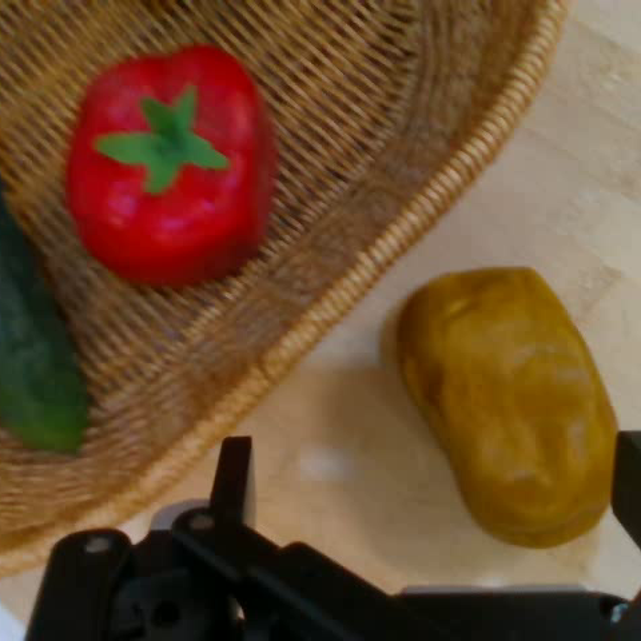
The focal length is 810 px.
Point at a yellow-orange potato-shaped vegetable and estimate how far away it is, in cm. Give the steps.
Location: (500, 373)
Edges: (451, 275), (581, 533)
Apparent span = √((581 − 451)² + (533 − 275)²) = 289 px
Physical span ≈ 9.0 cm
Depth = focal length × physical span ÷ apparent span = 810 × 9.0 ÷ 289 = 25.2 cm
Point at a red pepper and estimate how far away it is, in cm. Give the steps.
Location: (174, 156)
Edges: (170, 56), (170, 285)
Apparent span = 285 − 56 = 229 px
Physical span ≈ 7.5 cm
Depth = focal length × physical span ÷ apparent span = 810 × 7.5 ÷ 229 = 26.5 cm
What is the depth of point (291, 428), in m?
0.313
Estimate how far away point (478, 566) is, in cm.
29.5
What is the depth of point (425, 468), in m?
0.302
